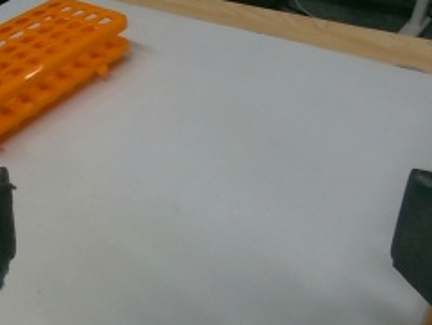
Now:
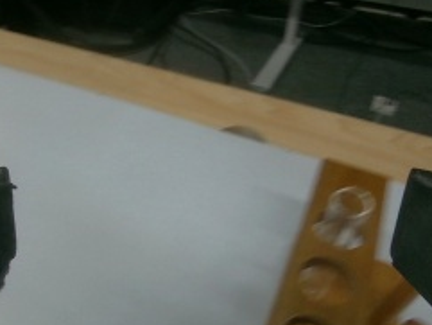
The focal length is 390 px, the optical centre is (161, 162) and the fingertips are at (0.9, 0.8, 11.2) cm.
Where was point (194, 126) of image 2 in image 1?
[360, 60]
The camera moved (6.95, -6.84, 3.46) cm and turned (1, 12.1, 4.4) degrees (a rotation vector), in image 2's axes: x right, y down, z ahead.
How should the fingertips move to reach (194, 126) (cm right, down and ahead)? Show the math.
Same point in image 1: (360, 60)
Lens distortion: small
Without the rotation = (360, 60) rotated by (-1, -12.1, -4.4) degrees = (257, 64)
Disparity in x = 257 − 194 = 63 px
Pixels from centre = 257 − 161 = 96 px
Depth = (focal length × move right − pixels from centre × move ahead) ÷ disparity = (390 × 6.95 − 96 × 3.46) ÷ 63 = (2710.5 − 332.16) ÷ 63 = 2378.34 ÷ 63 = 37.8 cm
Right of the camera = (x − centre x) × depth ÷ focal length = (194 − 161) × 37.8 ÷ 390 = 3.2 cm
Down from the camera = (y − centre y) × depth ÷ focal length = (126 − 162) × 37.8 ÷ 390 = -3.5 cm
Offset = (right, down, depth) − fingertips = (3.2, -3.5, 37.8) − (0.9, 0.8, 11.2) = (2.3, -4.3, 26.6) cm
If I closed now, would that point be between the fingertips? no
